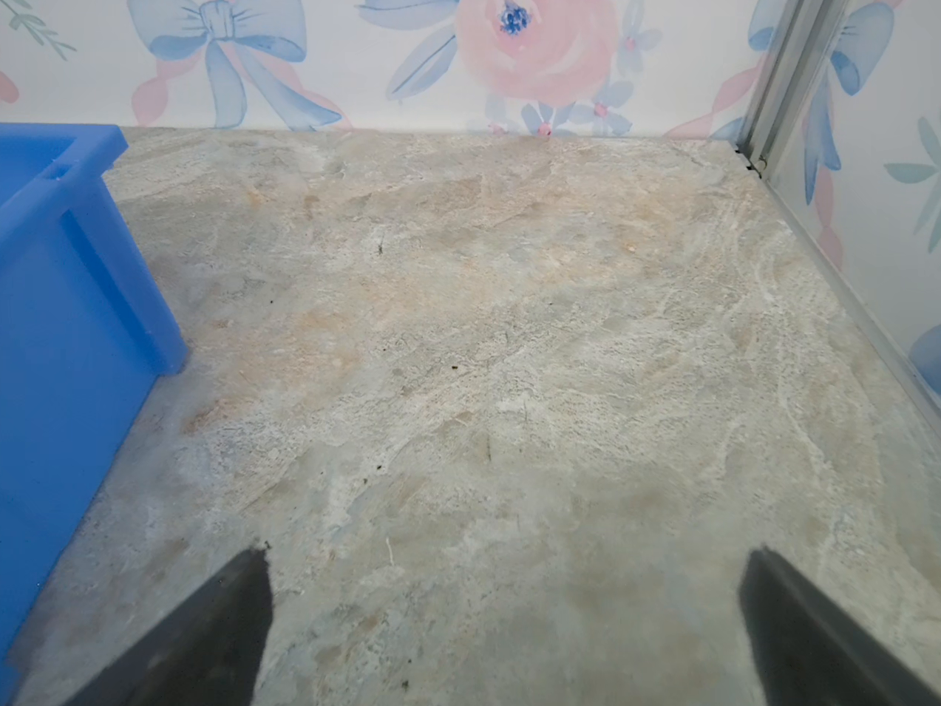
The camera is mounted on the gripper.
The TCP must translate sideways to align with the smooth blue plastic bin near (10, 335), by 17.2 centimetres left.
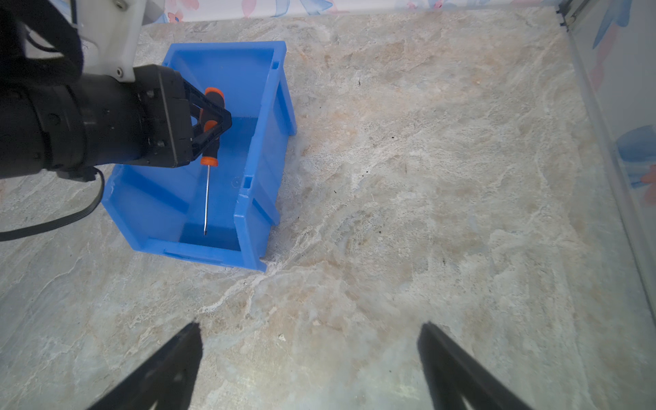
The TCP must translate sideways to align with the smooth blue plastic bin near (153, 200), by 18.6 centimetres left.
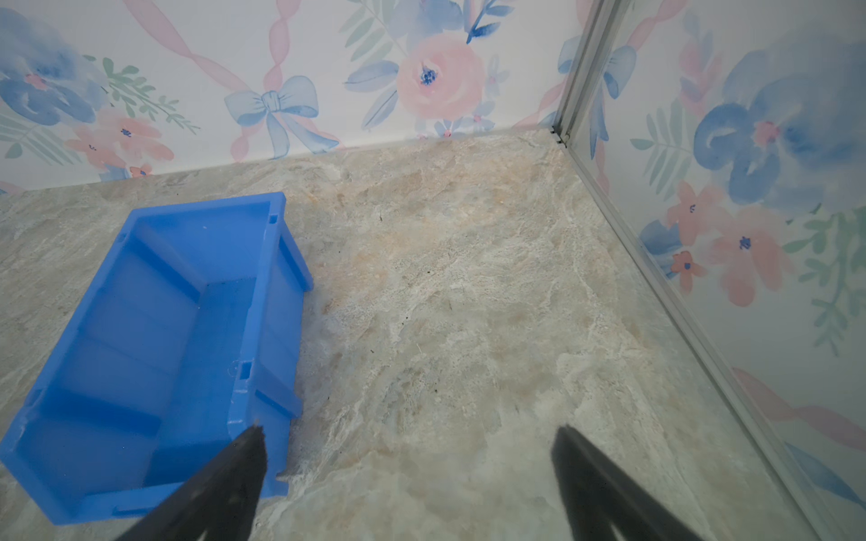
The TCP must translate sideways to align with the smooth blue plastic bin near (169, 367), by 24.8 centimetres left.
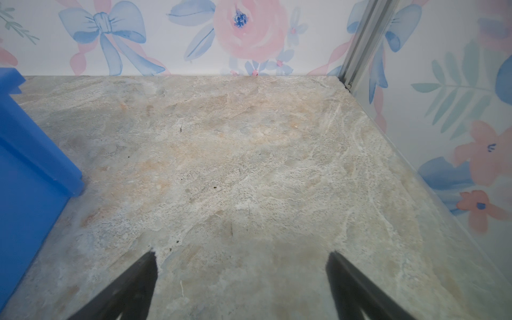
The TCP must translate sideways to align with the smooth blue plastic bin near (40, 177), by 18.0 centimetres left.
